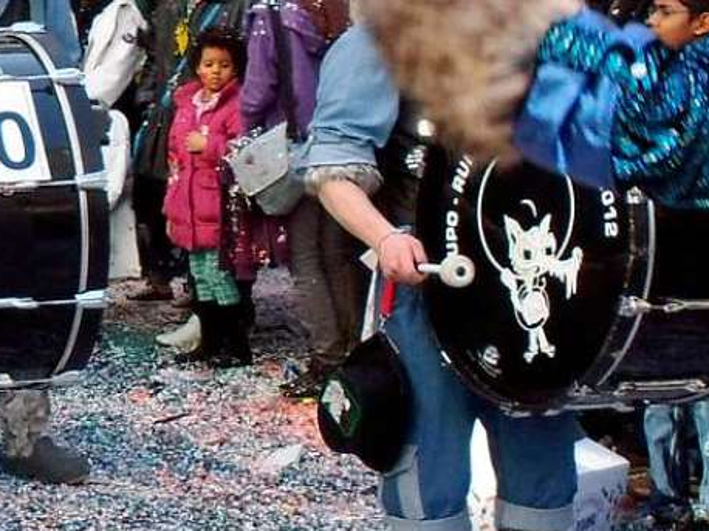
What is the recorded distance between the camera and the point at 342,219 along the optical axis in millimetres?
4358

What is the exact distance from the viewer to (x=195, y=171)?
854cm

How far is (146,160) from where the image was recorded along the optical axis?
30.8 feet

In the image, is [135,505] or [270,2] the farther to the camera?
[270,2]

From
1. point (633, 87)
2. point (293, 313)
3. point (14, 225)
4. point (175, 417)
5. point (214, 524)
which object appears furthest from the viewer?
point (293, 313)

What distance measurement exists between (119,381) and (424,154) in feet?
13.1

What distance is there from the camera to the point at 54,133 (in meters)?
4.15

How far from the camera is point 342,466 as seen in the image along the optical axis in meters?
6.82

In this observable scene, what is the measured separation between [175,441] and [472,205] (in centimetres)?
314

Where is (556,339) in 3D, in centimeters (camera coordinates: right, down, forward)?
(39, 14, 422)

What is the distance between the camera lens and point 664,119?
6.91 feet

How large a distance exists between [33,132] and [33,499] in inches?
103

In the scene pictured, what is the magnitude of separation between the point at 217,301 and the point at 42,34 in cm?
409

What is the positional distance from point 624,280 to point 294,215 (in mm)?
3716

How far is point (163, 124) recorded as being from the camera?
9.36m

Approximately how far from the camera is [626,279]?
13.7 ft

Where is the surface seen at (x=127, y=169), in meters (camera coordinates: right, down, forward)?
(-1.01, -0.43, 9.60)

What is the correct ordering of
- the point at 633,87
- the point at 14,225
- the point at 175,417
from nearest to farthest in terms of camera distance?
1. the point at 633,87
2. the point at 14,225
3. the point at 175,417

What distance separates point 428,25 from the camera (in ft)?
7.10

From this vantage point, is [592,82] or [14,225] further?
[14,225]

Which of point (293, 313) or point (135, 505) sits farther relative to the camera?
point (293, 313)

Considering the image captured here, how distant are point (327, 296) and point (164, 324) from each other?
6.03 feet

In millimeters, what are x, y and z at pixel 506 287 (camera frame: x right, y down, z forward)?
(299, 42, 4252)
